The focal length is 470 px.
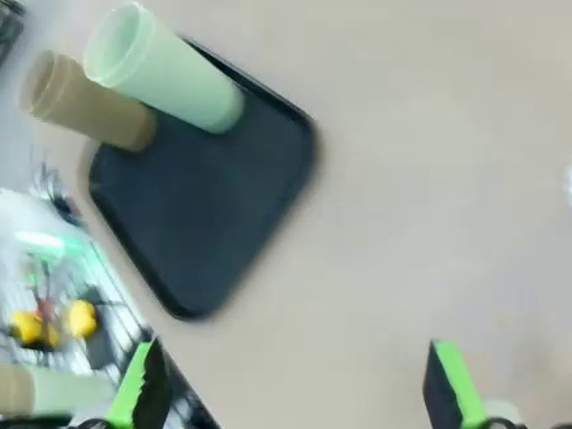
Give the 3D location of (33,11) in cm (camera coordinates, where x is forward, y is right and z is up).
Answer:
(309.2, -198.4, 160.6)

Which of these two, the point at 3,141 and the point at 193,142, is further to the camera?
the point at 3,141

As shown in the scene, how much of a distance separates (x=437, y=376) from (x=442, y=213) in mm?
286

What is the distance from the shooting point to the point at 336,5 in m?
0.49

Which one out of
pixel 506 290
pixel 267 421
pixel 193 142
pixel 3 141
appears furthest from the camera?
pixel 3 141

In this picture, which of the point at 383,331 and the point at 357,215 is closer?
the point at 383,331

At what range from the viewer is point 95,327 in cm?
79.1

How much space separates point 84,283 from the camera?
0.87m

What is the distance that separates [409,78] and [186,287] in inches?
12.77

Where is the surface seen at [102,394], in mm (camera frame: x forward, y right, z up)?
(744, -324, -315)

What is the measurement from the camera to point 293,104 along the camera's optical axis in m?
0.48

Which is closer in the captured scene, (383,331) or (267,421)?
(383,331)

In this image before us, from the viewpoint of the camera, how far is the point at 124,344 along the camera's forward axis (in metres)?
0.77

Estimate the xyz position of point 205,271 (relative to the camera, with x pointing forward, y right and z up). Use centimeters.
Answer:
(50.7, -8.8, -6.3)

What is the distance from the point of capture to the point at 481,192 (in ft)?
1.22

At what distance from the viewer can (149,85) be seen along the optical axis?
43.2 centimetres

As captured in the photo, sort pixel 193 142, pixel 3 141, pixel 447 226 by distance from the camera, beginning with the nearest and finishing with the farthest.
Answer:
pixel 447 226
pixel 193 142
pixel 3 141

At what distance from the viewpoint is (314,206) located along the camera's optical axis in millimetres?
454

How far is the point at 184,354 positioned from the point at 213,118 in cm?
26.6

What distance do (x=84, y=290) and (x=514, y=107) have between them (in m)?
0.81

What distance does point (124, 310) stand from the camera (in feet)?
2.57

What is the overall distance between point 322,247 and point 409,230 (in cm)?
8.6

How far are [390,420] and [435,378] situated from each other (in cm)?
28.3
